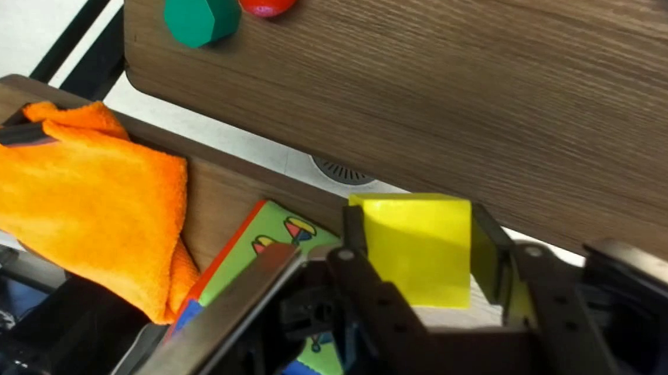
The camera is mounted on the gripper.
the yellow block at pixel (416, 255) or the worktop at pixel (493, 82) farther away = the worktop
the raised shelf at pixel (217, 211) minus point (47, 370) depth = -99 centimetres
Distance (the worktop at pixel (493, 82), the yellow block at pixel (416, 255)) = 18 centimetres
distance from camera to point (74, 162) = 23 centimetres
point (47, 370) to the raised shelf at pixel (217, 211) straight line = 134 centimetres
